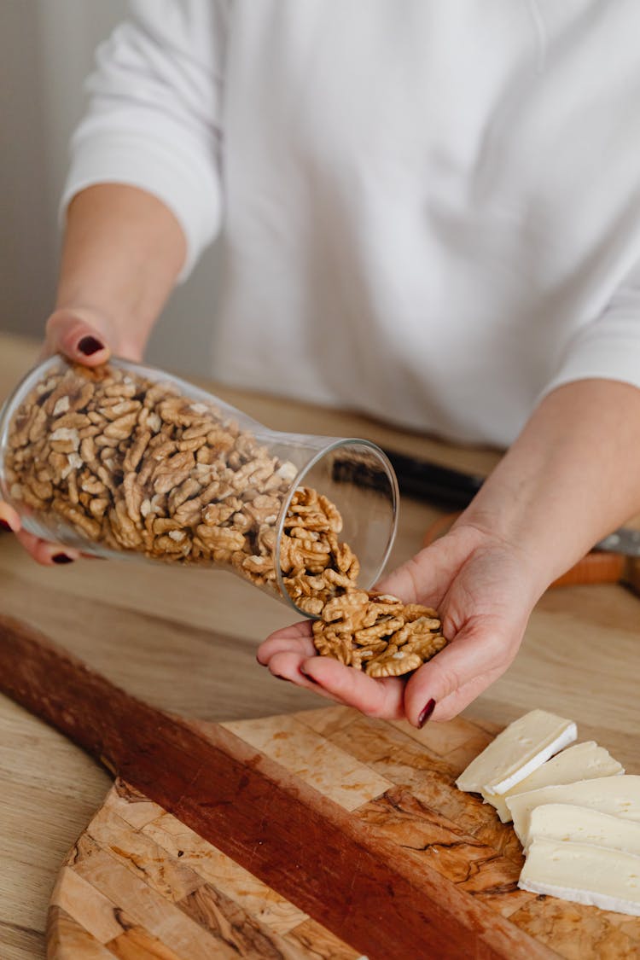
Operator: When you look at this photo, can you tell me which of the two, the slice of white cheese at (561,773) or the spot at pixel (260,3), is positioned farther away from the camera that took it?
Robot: spot at pixel (260,3)
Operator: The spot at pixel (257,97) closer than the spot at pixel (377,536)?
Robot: No.
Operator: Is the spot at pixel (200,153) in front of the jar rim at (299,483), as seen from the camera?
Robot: No.
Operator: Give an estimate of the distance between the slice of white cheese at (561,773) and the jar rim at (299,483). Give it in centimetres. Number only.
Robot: 22.1
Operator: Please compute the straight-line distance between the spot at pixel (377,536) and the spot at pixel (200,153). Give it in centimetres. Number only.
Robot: 40.8
